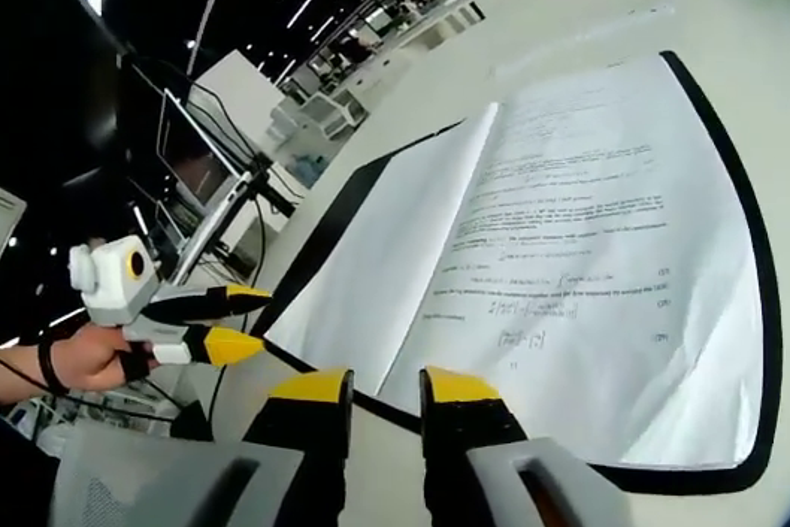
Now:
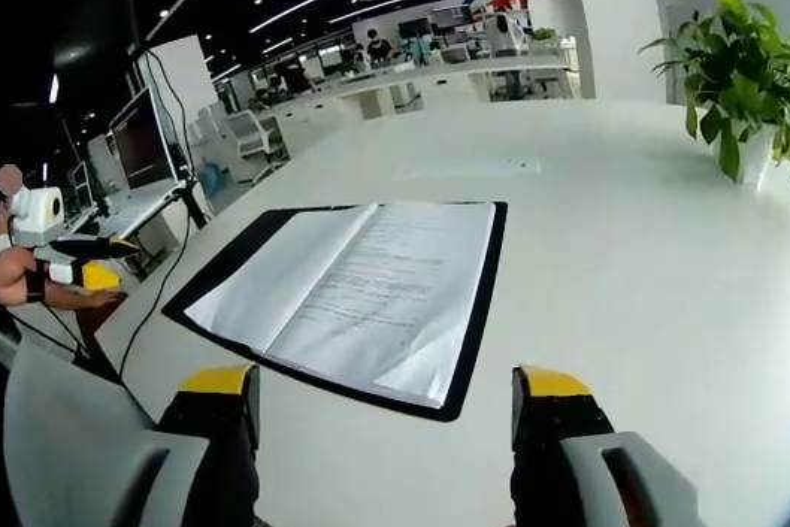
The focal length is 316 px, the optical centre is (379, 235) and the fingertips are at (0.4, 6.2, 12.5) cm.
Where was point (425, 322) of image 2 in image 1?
[689, 271]
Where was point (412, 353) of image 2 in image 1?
[692, 358]
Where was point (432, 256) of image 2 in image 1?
[626, 142]
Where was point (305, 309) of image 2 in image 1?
[436, 300]
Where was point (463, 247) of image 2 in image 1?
[666, 115]
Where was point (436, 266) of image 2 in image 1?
[645, 156]
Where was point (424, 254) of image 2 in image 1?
[613, 142]
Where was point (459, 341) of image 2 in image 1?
[757, 302]
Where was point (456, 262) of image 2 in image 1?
[671, 142]
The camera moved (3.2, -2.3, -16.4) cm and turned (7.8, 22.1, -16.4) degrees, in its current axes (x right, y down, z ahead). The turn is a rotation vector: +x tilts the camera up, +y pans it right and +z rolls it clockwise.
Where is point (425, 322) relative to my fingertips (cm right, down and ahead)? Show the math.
In image 1: (689, 271)
Lens distortion: too large to triangulate
Depth ≈ 27.6 cm
Right of the camera ≈ 4.2 cm
Down from the camera ≈ 7.9 cm
From the fingertips = (right, down, depth) - fingertips = (4.2, 7.9, 27.6) - (0.4, 6.2, 12.5) = (3.8, 1.7, 15.1) cm
Would closing now pinch that exact spot? no
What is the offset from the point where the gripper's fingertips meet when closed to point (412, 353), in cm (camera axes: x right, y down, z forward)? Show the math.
In image 1: (692, 358)
Lens distortion: too large to triangulate
Depth ≈ 24.6 cm
Right of the camera ≈ 2.7 cm
Down from the camera ≈ 9.7 cm
From the fingertips = (right, down, depth) - fingertips = (2.7, 9.7, 24.6) - (0.4, 6.2, 12.5) = (2.3, 3.5, 12.1) cm
Would closing now pinch that exact spot? no
